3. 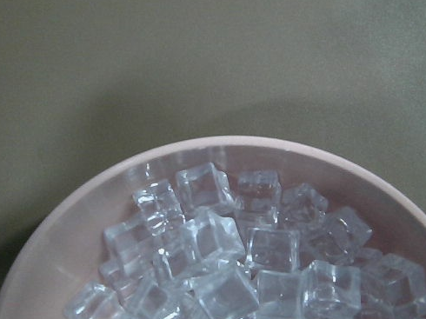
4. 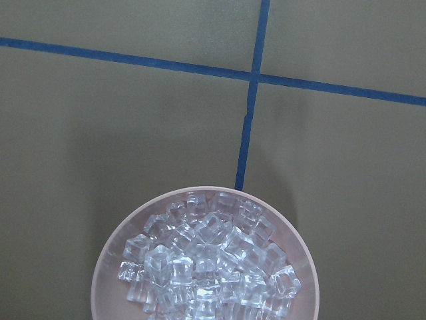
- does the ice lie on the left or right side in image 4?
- left
